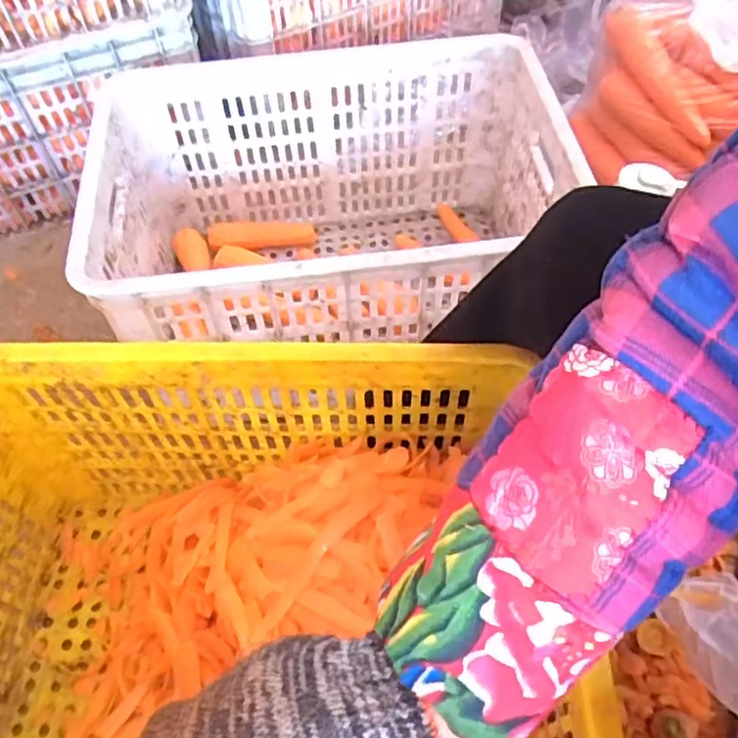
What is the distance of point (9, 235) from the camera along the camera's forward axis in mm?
1013

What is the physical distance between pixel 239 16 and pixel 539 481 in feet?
3.042

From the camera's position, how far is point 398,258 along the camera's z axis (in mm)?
613

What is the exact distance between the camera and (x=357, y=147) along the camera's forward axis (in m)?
0.905

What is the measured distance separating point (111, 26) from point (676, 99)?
0.724 meters

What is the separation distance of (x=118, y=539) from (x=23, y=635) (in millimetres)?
128

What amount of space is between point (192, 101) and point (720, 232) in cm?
73.8

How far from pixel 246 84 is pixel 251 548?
1.834 ft

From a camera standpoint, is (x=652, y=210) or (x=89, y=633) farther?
(x=89, y=633)

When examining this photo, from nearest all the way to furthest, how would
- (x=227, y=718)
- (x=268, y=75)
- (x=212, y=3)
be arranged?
(x=227, y=718) < (x=268, y=75) < (x=212, y=3)

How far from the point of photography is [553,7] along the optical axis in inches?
46.44

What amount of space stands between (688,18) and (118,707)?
98.9cm

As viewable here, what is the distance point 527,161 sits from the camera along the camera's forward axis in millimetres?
815

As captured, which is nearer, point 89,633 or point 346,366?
point 346,366

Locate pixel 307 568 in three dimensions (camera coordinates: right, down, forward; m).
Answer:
(-0.051, 0.166, 0.543)

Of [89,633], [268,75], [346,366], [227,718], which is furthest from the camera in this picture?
[268,75]

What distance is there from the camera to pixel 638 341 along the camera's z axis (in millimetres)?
237

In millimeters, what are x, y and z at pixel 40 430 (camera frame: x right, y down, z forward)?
(-320, 60, 633)

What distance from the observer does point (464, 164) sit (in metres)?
0.960

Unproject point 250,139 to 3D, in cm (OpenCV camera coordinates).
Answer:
(-15.8, -30.6, 86.5)

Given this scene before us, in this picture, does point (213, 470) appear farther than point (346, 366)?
Yes

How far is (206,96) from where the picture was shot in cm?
80.7

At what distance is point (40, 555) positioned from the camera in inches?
27.90
